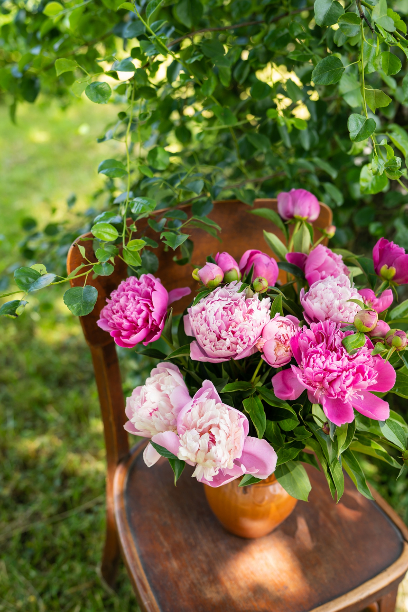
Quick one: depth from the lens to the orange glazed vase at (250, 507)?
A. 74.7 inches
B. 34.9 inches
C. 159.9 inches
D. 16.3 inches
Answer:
B.
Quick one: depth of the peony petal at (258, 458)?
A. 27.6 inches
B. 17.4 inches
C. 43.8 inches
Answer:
A.
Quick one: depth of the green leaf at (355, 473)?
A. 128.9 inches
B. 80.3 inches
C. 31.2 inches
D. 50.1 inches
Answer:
C.
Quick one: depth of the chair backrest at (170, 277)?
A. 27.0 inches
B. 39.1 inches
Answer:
B.
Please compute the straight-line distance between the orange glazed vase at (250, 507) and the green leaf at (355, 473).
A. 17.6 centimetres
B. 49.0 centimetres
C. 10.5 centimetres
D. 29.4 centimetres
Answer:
A.
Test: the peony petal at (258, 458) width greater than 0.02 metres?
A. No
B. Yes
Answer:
B.
